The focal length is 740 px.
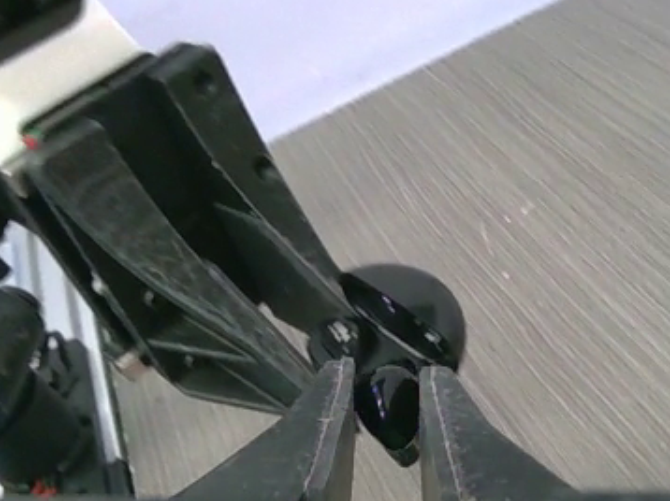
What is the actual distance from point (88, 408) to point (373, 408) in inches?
16.90

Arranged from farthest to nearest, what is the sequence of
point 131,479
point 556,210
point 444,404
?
point 556,210
point 131,479
point 444,404

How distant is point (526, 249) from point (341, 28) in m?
0.337

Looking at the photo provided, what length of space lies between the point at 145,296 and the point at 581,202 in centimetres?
37.9

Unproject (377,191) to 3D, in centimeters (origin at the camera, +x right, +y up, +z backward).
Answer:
(3.6, 4.8, -61.2)

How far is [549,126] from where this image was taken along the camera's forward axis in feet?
1.969

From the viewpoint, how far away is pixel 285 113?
0.767 m

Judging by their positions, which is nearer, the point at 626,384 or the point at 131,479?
the point at 626,384

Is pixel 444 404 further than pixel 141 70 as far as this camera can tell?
No

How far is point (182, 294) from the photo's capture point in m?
0.221

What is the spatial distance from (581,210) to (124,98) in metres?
0.380

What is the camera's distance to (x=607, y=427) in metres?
0.400

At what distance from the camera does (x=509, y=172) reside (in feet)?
1.892

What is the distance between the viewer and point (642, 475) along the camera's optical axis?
0.374 metres

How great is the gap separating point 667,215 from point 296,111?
0.402 metres

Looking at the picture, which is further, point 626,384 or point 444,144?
point 444,144

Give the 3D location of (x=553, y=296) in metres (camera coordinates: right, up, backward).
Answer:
(0.145, -0.030, -0.478)

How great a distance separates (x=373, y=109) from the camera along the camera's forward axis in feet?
2.298

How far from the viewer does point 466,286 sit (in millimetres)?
508

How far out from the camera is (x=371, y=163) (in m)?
0.642

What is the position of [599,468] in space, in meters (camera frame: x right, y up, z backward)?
(0.145, -0.119, -0.384)

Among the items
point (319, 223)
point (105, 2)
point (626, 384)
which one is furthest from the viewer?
point (105, 2)

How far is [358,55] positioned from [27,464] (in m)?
0.491
